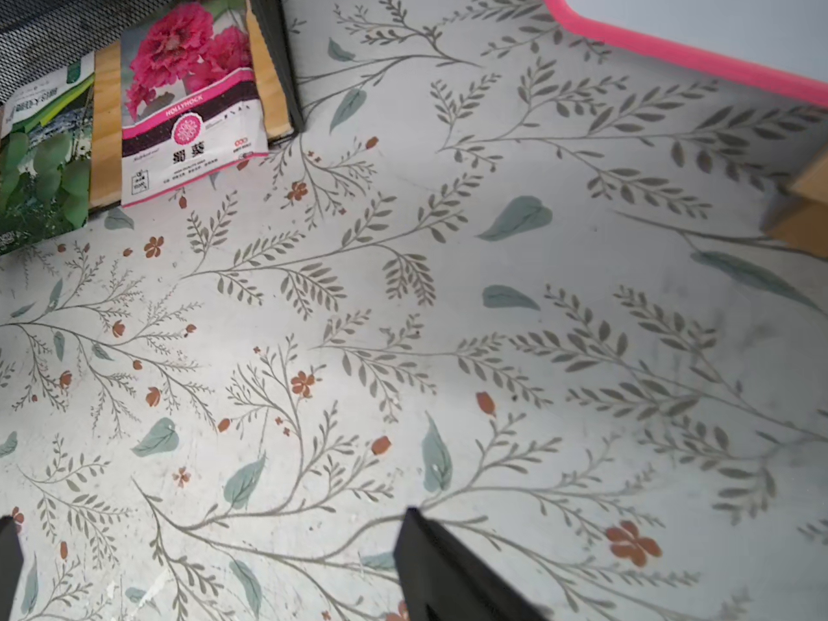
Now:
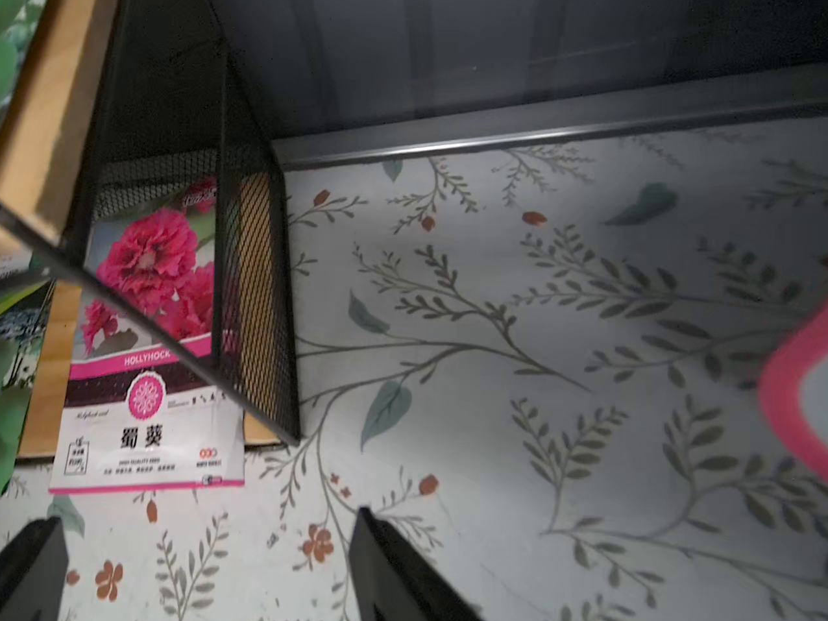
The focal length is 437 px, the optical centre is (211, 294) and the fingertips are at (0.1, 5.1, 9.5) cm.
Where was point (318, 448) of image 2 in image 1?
[301, 139]
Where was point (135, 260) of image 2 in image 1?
[163, 46]
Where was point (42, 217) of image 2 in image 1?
out of view
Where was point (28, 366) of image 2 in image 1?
[83, 146]
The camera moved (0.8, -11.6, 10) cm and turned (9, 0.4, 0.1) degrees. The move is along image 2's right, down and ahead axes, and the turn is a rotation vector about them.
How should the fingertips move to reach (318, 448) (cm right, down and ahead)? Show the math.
Same point in image 1: (301, 139)
Lens distortion: small, but non-square pixels can throw off triangulation
Depth: about 20.3 cm
Right of the camera: about 5.0 cm
Down from the camera: about 6.7 cm
Offset = (right, down, depth) - fingertips = (5.0, 6.7, 20.3) - (0.1, 5.1, 9.5) = (4.9, 1.6, 10.8) cm
Would the fingertips close on that exact spot? no
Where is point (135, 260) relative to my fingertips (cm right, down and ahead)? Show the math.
Same point in image 1: (163, 46)
Lens distortion: small, but non-square pixels can throw off triangulation
Depth: about 29.5 cm
Right of the camera: about -5.1 cm
Down from the camera: about -2.1 cm
Offset = (right, down, depth) - fingertips = (-5.1, -2.1, 29.5) - (0.1, 5.1, 9.5) = (-5.2, -7.2, 20.0) cm
Would the fingertips close on that exact spot? no
